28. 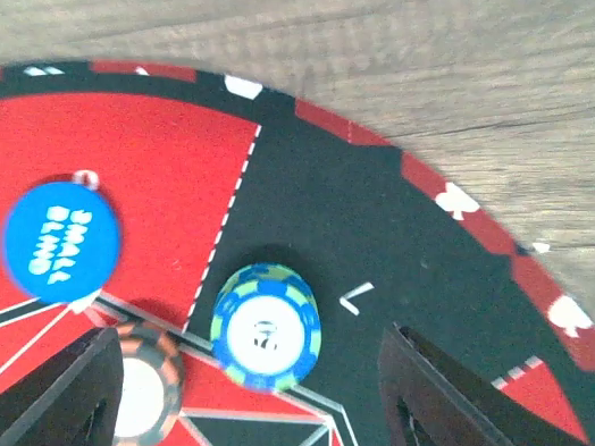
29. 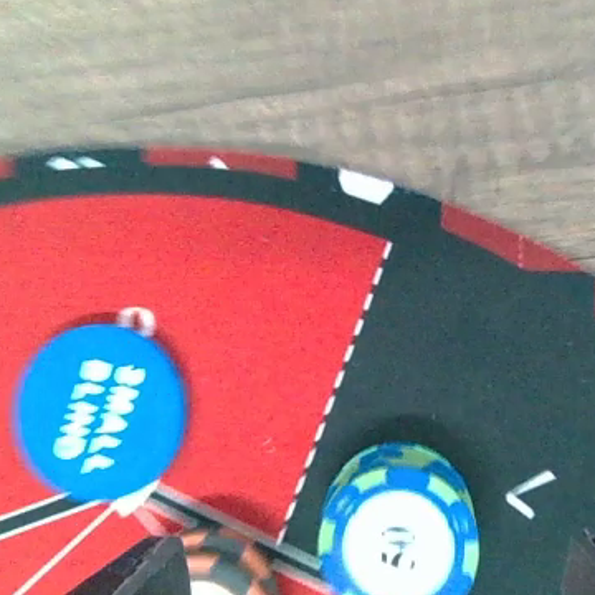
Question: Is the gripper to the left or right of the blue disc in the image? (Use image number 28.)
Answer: right

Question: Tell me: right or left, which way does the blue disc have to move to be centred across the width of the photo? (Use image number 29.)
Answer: right

